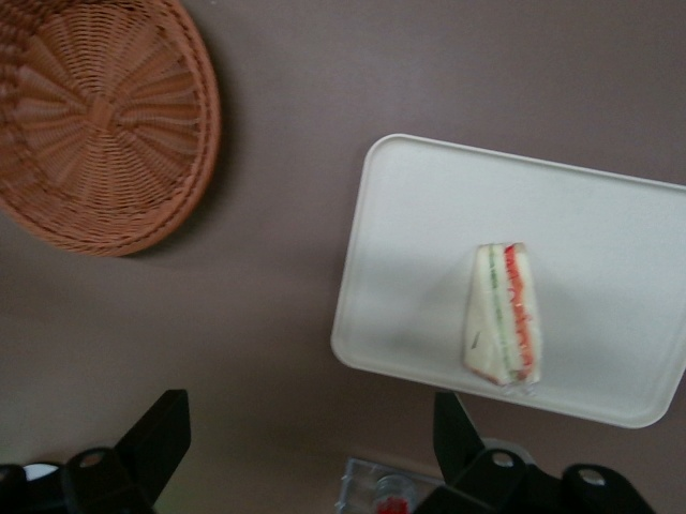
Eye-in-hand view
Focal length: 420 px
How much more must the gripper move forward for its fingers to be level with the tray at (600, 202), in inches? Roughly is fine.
11 in
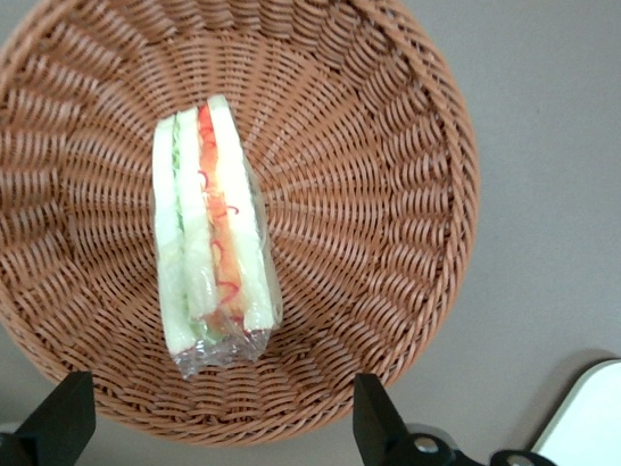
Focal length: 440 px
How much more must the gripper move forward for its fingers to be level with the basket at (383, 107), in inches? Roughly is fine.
5 in
